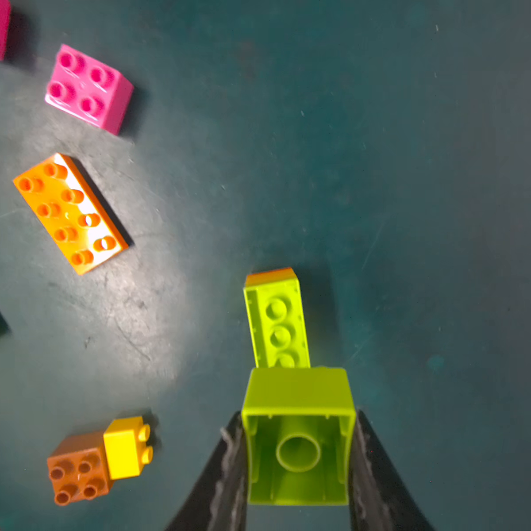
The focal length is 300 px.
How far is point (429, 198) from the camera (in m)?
0.23
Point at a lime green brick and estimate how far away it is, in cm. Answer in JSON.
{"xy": [299, 413], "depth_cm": 8.6}
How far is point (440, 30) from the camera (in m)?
0.21
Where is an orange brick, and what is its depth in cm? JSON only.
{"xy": [78, 472], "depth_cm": 19.2}
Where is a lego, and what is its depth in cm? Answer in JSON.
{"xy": [51, 185], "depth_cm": 18.4}
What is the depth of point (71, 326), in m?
0.20
